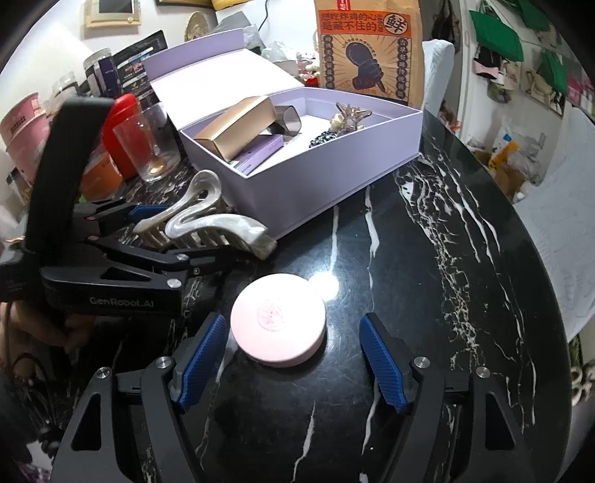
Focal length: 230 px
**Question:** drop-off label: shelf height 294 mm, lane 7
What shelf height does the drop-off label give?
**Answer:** The label gives a shelf height of 294 mm.

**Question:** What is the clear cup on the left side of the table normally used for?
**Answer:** It is normally used for holding drinks.

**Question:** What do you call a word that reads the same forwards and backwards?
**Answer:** A word that reads the same in both directions is called a palindrome.

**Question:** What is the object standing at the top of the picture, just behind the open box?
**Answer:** A brown paper bag with printing

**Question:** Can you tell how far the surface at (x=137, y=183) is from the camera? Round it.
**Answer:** About 31 cm

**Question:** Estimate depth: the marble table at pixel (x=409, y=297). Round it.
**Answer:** About 13 cm

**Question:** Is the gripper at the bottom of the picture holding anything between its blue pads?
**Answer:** No, its blue pads are open and not gripping anything.

